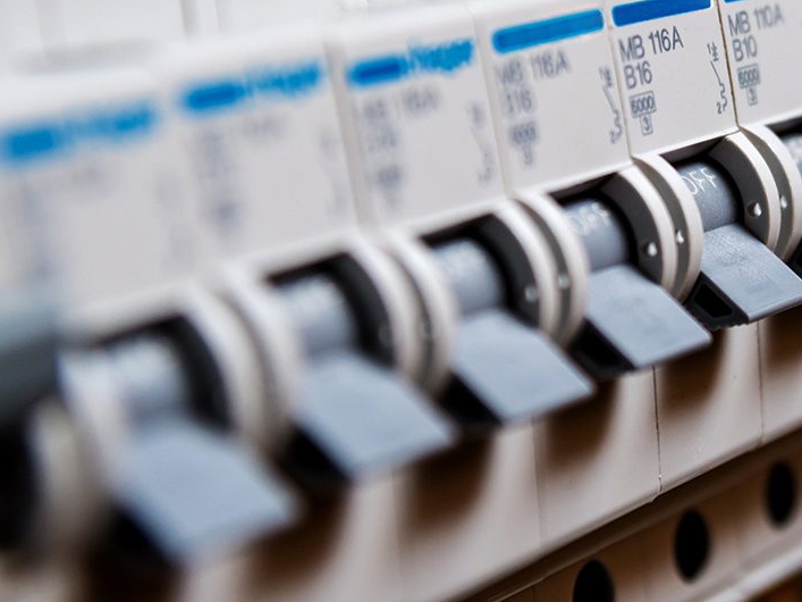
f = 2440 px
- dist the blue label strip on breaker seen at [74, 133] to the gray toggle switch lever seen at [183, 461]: 28mm
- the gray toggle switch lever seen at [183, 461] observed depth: 198mm
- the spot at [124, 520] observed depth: 197mm
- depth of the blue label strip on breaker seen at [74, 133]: 199mm
